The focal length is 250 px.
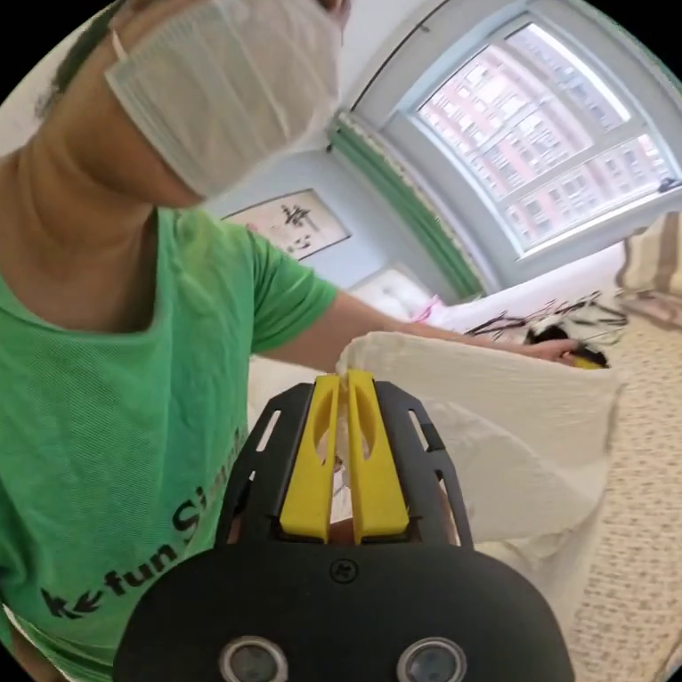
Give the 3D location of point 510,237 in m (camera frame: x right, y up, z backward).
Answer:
(1.659, 1.086, -2.050)

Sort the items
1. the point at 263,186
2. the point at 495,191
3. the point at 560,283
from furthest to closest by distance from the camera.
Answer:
1. the point at 263,186
2. the point at 495,191
3. the point at 560,283

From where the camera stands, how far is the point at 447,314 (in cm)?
205.4

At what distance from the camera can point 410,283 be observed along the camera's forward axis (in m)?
2.286

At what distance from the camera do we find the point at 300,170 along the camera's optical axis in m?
2.632

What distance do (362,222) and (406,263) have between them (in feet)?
2.231

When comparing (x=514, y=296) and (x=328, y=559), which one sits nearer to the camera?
(x=328, y=559)

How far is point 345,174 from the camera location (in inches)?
107.77

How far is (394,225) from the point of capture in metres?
2.749

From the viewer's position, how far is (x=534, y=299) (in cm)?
114.9

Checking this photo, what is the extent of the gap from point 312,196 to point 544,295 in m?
2.437

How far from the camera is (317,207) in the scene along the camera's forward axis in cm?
255.4

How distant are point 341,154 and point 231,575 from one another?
3570 mm

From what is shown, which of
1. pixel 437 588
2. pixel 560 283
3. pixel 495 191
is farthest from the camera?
pixel 495 191

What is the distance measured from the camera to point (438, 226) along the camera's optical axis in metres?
2.331

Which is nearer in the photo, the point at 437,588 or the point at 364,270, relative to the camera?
the point at 437,588

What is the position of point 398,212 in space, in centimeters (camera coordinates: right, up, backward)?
(63.9, 147.7, -262.9)

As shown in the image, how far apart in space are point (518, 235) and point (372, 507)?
2.982m

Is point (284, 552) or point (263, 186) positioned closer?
point (284, 552)

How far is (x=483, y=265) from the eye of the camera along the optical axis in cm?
220.2

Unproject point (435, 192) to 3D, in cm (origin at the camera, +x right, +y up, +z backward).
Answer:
(94.4, 153.6, -222.6)

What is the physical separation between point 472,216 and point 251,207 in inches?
88.04
